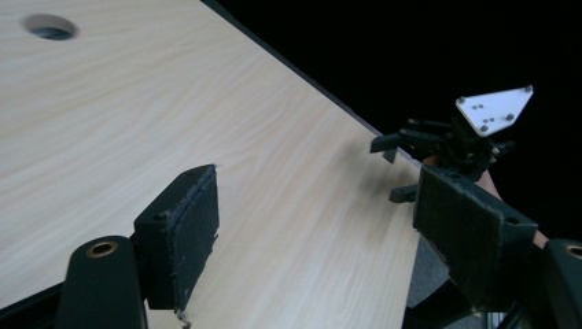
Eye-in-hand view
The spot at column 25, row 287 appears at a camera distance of 20.2 cm.
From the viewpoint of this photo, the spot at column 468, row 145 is 33.9 cm away.
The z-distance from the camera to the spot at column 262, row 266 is 28.4 cm.
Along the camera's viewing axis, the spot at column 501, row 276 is 6.8 cm out.
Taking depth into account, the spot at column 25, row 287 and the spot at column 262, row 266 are 17.5 cm apart.
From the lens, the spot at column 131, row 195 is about 27.0 cm away.
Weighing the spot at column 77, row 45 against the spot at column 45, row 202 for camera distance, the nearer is the spot at column 45, row 202.
